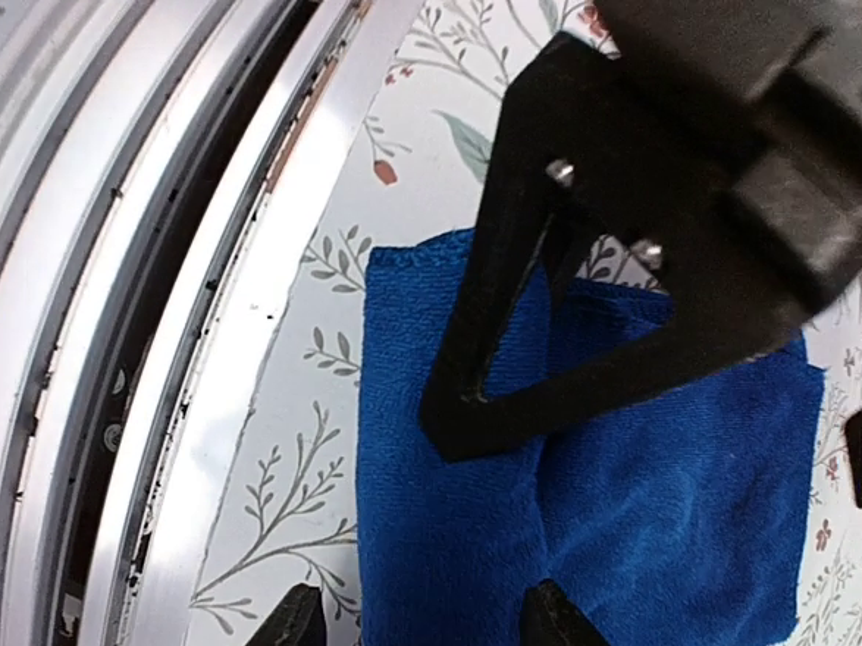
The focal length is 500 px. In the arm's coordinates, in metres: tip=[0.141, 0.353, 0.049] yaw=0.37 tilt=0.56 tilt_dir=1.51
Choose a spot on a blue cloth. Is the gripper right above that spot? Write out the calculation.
Blue cloth: at (664, 507)
Going straight down, the gripper lands at: (415, 591)
Gap right in the picture ≈ 0.084 m
Gap up in the picture ≈ 0.005 m
Picture right, in the arm's axes = (cos(yaw), sin(yaw)) = (cos(0.37), sin(0.37)) = (0.932, 0.362)
Picture up, in the arm's axes = (-sin(yaw), cos(yaw)) = (-0.362, 0.932)
Move = gap right × picture right + gap up × picture up = 0.084 × (0.932, 0.362) + 0.005 × (-0.362, 0.932) = (0.076, 0.035) m
New position = tip + move = (0.141, 0.353) + (0.076, 0.035) = (0.217, 0.388) m
Distance to move = √(0.076² + 0.035²) = 0.084 m
Lined up (within 0.02 m)? 0.084 ≥ 0.02, so no
